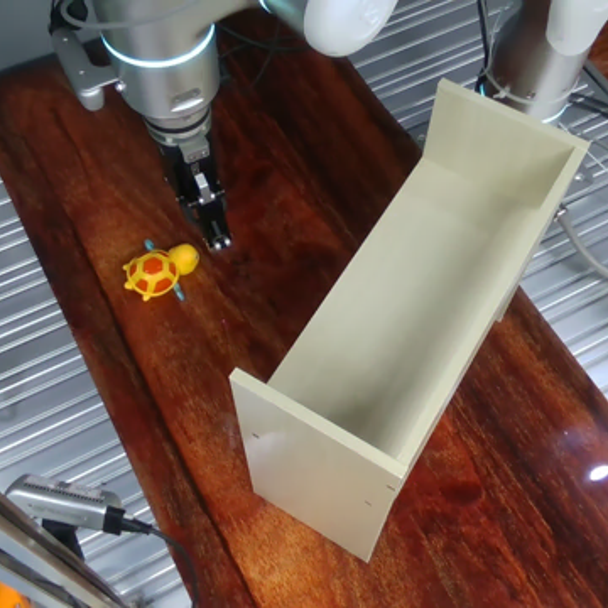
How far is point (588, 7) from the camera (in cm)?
89.0
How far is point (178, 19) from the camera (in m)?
0.642
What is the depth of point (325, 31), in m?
0.622
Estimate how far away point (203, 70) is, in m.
0.712
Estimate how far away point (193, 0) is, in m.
0.638
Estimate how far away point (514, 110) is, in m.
1.058
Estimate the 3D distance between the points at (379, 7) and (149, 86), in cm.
21.7
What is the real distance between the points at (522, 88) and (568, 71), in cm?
5.9
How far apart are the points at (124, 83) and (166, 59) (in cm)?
6.3
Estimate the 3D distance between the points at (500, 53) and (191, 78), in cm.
48.3
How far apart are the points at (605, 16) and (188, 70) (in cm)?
53.1
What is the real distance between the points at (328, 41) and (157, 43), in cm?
14.5
